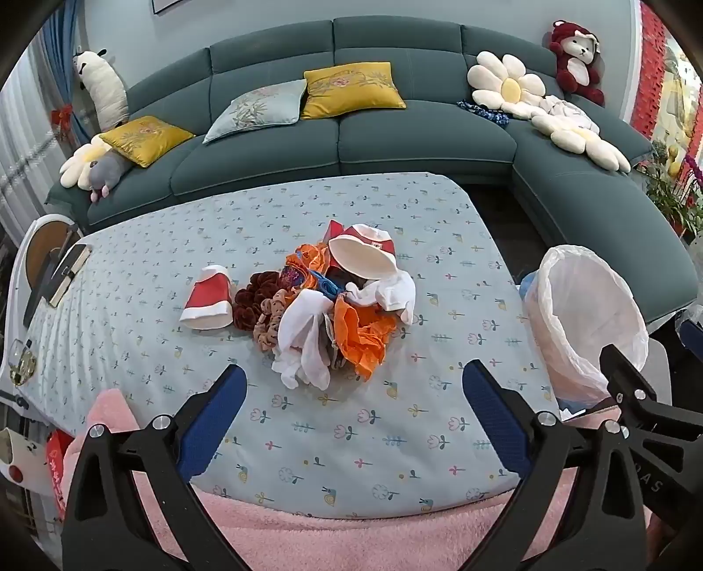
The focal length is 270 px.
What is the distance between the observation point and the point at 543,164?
697 millimetres

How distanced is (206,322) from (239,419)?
138 millimetres

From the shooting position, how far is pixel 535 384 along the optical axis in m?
0.254

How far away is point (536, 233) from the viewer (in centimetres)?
101.9

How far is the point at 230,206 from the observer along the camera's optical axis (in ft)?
1.727

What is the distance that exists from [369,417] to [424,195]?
0.407 m

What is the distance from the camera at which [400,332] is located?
0.319 m

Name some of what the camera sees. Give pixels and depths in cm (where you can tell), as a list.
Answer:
- pink fleece (351, 540)
- teal sofa (395, 136): 83.5 cm
- red-and-white paper cup (367, 257): 33.0 cm
- white bag (584, 316): 39.3 cm
- orange plastic bag (362, 336): 22.3 cm
- book (66, 272)

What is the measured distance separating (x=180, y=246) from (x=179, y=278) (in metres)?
0.095

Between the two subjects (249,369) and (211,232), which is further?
(211,232)

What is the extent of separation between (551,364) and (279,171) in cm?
93.8

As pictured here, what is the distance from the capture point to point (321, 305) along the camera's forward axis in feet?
0.876

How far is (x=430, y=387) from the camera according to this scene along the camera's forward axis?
0.274 metres

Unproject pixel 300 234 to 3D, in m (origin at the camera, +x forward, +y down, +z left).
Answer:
(0.444, -0.087, 0.088)

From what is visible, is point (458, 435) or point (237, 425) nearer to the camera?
point (458, 435)

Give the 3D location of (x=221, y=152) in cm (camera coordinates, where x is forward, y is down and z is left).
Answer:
(86.7, -51.6, 50.6)

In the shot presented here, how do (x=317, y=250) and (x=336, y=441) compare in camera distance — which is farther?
(x=317, y=250)

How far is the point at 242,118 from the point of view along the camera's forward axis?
0.881 m
